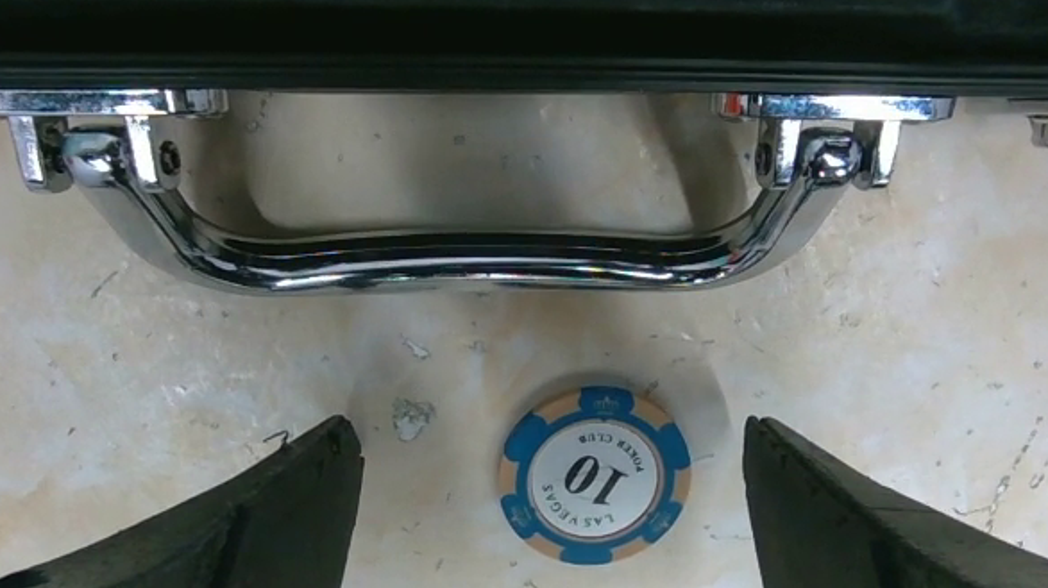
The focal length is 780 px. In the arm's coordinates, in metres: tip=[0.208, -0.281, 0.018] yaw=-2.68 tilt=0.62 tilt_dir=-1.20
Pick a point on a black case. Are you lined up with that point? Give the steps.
Black case: pixel (898, 6)
Spot straight below the gripper: (549, 427)
Offset right in the picture ≈ 0.041 m
Offset up in the picture ≈ 0.073 m
Picture right, in the arm's axes = (cos(yaw), sin(yaw)) = (cos(-2.68), sin(-2.68)) = (-0.895, -0.445)
Picture up, in the arm's axes = (-sin(yaw), cos(yaw)) = (0.445, -0.895)
Move = offset right × picture right + offset up × picture up = 0.041 × (-0.895, -0.445) + 0.073 × (0.445, -0.895) = (-0.004, -0.084) m
Goal = tip + move = (0.208, -0.281) + (-0.004, -0.084) = (0.204, -0.365) m
Distance to move = √((-0.004)² + (-0.084)²) = 0.084 m
Lined up (within 0.02 m)? 0.084 ≥ 0.02, so no
